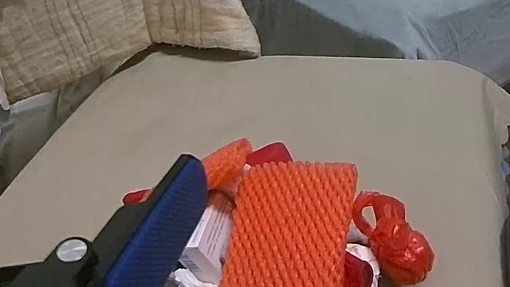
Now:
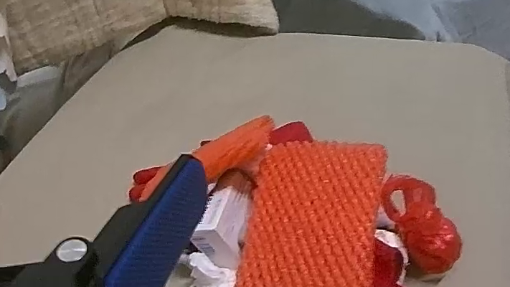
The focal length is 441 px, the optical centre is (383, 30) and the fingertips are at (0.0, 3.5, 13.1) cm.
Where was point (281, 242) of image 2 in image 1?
[258, 258]
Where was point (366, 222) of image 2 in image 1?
[336, 237]
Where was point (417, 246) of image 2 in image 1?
[388, 259]
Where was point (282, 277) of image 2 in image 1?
out of view
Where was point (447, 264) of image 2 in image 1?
[418, 276]
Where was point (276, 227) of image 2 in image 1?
[253, 244]
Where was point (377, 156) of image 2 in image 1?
[347, 175]
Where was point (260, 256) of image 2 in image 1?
[238, 271]
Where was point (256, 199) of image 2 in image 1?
[235, 218]
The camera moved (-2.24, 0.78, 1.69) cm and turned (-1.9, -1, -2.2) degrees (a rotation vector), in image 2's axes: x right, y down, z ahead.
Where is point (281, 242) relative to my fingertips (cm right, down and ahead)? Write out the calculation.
In image 1: (258, 258)
Lens distortion: too large to triangulate
Depth ≈ 27.2 cm
Right of the camera ≈ -7.0 cm
Down from the camera ≈ 14.6 cm
Offset = (right, down, depth) - fingertips = (-7.0, 14.6, 27.2) - (0.0, 3.5, 13.1) = (-7.0, 11.1, 14.1) cm
Between the fingers? no
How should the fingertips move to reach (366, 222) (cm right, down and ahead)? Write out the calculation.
In image 1: (336, 237)
Lens distortion: too large to triangulate
Depth ≈ 28.5 cm
Right of the camera ≈ -1.2 cm
Down from the camera ≈ 13.3 cm
Offset = (right, down, depth) - fingertips = (-1.2, 13.3, 28.5) - (0.0, 3.5, 13.1) = (-1.2, 9.8, 15.4) cm
Between the fingers? no
